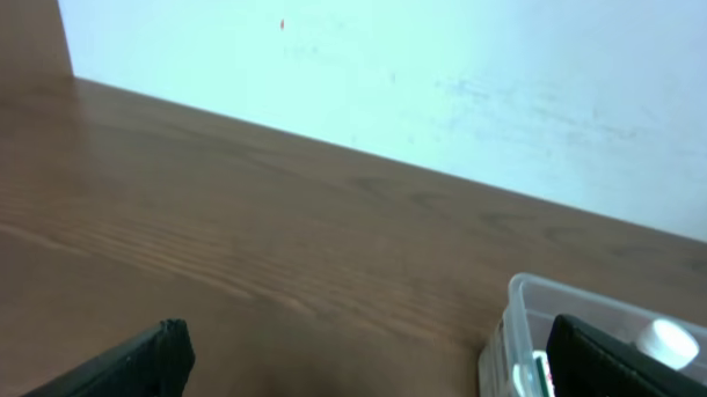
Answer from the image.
[INFO] distance from camera to pixel column 274, row 266: 0.391 m
[INFO] pixel column 591, row 144 depth: 0.570 m
[INFO] Distance (pixel column 563, row 51, pixel column 590, row 321): 0.379 m
[INFO] camera depth of pixel column 123, row 325: 0.304 m
[INFO] pixel column 72, row 221 z-depth: 0.386 m
[INFO] pixel column 590, row 321 distance to camera: 0.308 m
